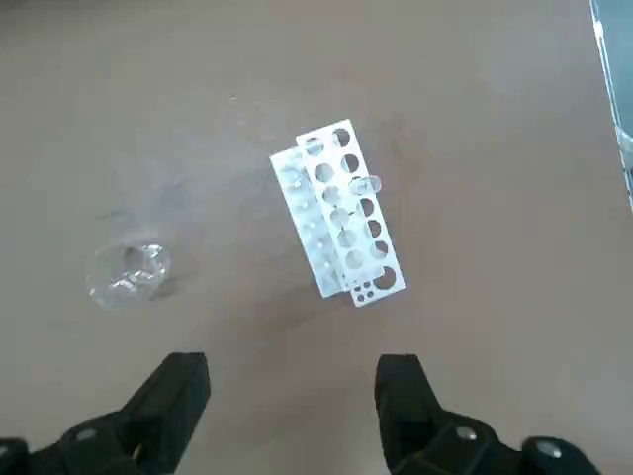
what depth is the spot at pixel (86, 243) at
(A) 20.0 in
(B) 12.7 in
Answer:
(A) 20.0 in
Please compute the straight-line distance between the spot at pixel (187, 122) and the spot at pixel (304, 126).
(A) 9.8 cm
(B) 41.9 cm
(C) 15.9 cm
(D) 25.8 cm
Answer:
(C) 15.9 cm
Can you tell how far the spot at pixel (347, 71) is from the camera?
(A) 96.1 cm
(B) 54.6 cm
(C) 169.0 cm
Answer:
(B) 54.6 cm
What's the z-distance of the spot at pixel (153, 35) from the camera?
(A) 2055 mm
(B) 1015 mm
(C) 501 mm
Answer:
(C) 501 mm
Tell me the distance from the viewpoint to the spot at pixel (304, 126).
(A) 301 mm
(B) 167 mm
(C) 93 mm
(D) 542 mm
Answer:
(D) 542 mm
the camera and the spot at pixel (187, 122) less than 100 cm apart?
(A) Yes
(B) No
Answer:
(A) Yes
